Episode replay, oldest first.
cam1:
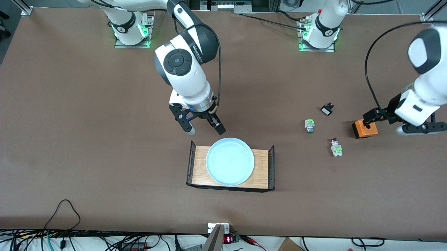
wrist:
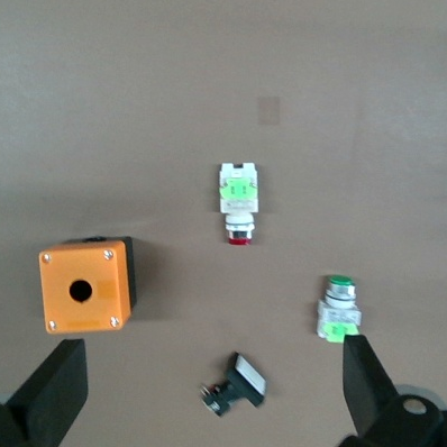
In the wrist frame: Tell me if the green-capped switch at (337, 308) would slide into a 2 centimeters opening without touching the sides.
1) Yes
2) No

2) No

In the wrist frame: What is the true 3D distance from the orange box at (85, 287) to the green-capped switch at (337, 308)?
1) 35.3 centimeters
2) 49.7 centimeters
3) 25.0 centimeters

3) 25.0 centimeters

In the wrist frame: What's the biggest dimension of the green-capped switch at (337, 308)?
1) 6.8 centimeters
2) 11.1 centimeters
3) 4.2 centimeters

1) 6.8 centimeters

